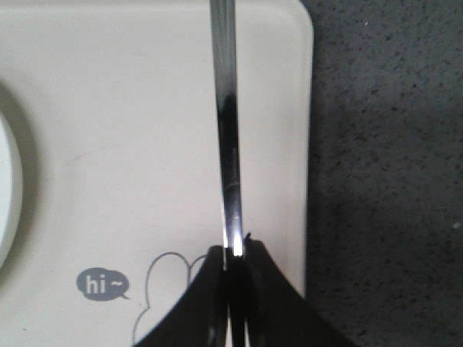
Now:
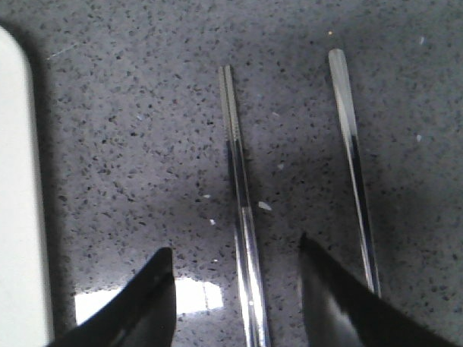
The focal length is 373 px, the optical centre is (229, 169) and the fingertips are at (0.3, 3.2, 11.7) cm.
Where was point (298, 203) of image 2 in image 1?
out of view
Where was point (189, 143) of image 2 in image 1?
[452, 126]
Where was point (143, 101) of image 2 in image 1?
[408, 80]
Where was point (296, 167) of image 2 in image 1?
out of view
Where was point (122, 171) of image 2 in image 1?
[379, 141]
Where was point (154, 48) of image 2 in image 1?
[425, 35]
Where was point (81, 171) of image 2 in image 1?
[338, 134]
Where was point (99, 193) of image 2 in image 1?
[354, 157]
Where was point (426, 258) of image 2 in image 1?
out of view
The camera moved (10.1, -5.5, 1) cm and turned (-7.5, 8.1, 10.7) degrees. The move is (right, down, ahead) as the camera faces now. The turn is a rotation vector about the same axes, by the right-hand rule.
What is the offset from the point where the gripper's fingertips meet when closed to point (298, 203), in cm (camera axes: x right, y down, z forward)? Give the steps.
In image 1: out of view, so can't triangulate
Depth ≈ 19.4 cm
Right of the camera = (x - centre x) × depth / focal length = (298 - 229) × 19.4 / 373 = 3.6 cm
Down from the camera = (y - centre y) × depth / focal length = (203 - 169) × 19.4 / 373 = 1.8 cm
Offset = (right, down, depth) - fingertips = (3.6, 1.8, 19.4) - (0.3, 3.2, 11.7) = (3.3, -1.4, 7.7) cm
Between the fingers? no
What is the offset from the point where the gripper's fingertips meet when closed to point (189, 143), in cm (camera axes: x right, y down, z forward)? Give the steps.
In image 1: (452, 126)
Lens distortion: small
With the camera's turn undone = (452, 126) rotated by (7.5, -8.1, -10.7) degrees = (376, 46)
Disparity in x = 376 - 189 = 187 px
Pixels from centre = 376 - 229 = 147 px
Depth = (focal length × move right - pixels from centre × move ahead) / disparity = (373 × 10.1 - 147 × 1) / 187 = (3767.3 - 147) / 187 = 3620.3 / 187 = 19.4 cm
Right of the camera = (x - centre x) × depth / focal length = (189 - 229) × 19.4 / 373 = -2.1 cm
Down from the camera = (y - centre y) × depth / focal length = (143 - 169) × 19.4 / 373 = -1.4 cm
Offset = (right, down, depth) - fingertips = (-2.1, -1.4, 19.4) - (0.3, 3.2, 11.7) = (-2.4, -4.6, 7.7) cm
Between the fingers? no
